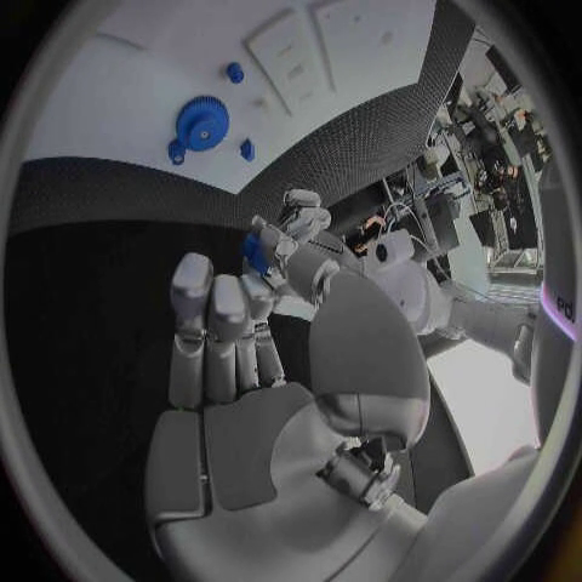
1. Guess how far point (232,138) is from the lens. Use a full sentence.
The range from the camera to point (232,138) is 0.180 m.
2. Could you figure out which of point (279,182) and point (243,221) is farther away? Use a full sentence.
Looking at point (279,182) and point (243,221), the one further back is point (243,221).
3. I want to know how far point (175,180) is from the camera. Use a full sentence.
The camera is separated from point (175,180) by 0.192 m.
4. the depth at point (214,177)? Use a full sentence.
Point (214,177) lies at roughly 0.233 m from the camera.
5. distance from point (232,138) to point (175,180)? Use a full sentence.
The segment joining point (232,138) and point (175,180) has a length of 0.099 m.
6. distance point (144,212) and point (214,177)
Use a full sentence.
The distance of point (144,212) from point (214,177) is about 0.131 m.
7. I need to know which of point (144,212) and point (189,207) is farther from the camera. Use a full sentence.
Between point (189,207) and point (144,212), the one that lies farther from the camera is point (189,207).
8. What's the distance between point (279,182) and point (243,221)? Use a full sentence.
The distance of point (279,182) from point (243,221) is about 0.156 m.
